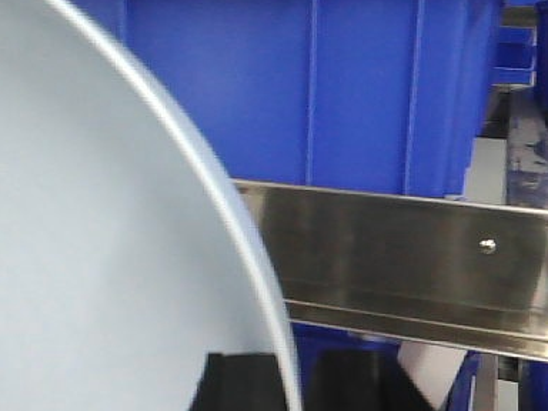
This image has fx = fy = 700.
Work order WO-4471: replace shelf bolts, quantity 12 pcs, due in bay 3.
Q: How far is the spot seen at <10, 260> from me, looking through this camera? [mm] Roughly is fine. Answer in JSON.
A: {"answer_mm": 149}
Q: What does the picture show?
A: A large, smooth, pale rounded object fills the left side, in front of a blue plastic container above a shiny metal strip, with dark blurry shapes at the bottom.
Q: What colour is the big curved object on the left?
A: Pale grey-white
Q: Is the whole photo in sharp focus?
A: No, the dark shapes along the bottom edge look blurry.
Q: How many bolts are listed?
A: The work order lists 12 pcs.
